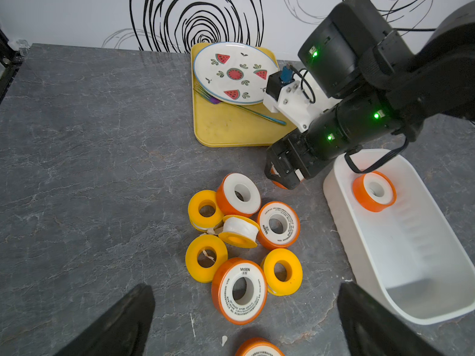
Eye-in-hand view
Prompt: Along the tool's pointing axis, how far past the tip is the orange spool @ column 374, row 200, in cm? A rough figure will do.
Response: 24

Prompt: Straight-line distance, gripper fingertips to the white storage box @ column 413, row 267, in cm? A rough figure will do.
Response: 39

Prompt: In the approach direction, what's the distance between the fingertips and the yellow spool @ column 281, row 255, in cm? A rough figure will do.
Response: 16

Prompt: What's the horizontal offset of the orange spool @ column 374, row 200 from the tool tip in this view, in cm? A rough figure will do. Count right as positive.
Response: 23

